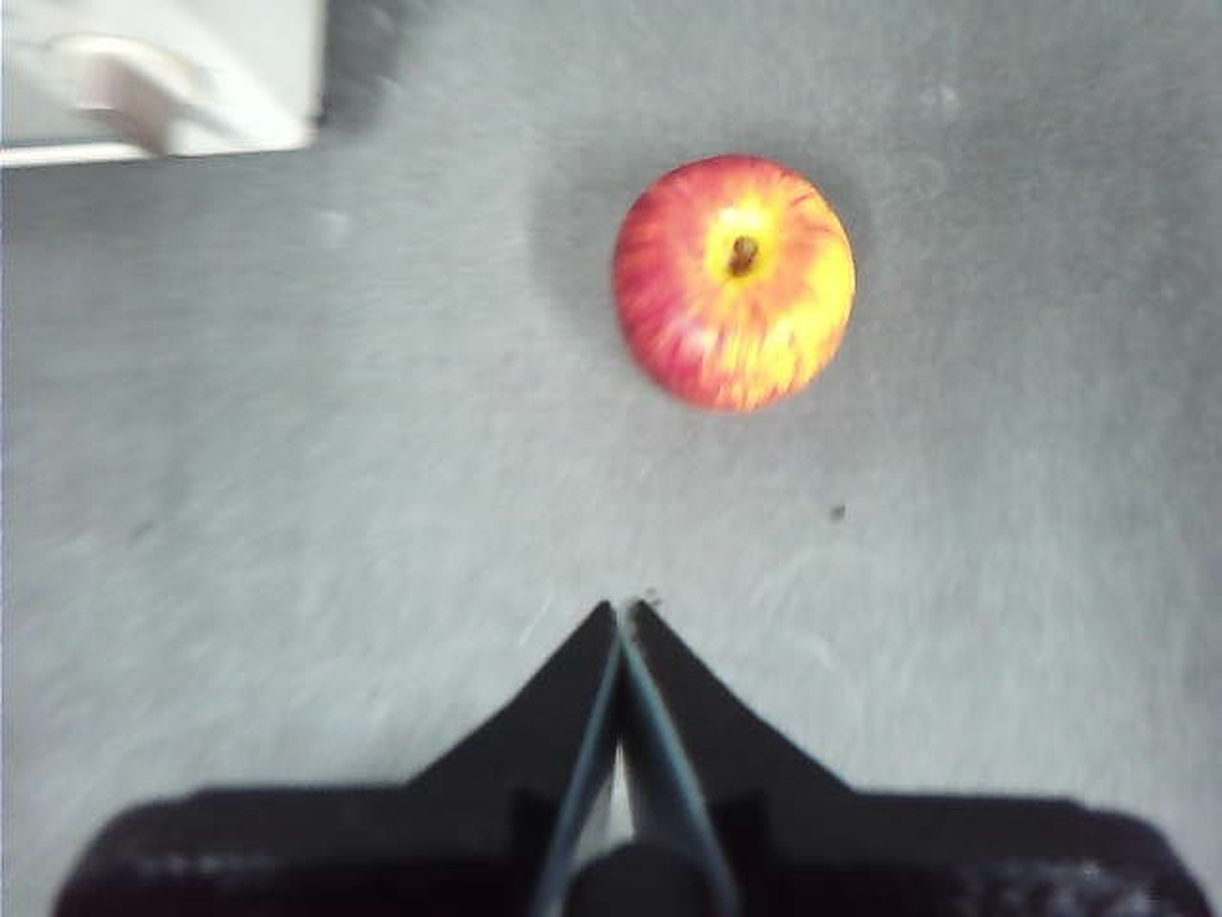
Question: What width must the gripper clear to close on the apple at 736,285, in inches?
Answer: 3 inches

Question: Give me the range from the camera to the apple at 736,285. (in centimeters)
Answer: 24 centimeters

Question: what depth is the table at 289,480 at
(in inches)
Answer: 12 inches

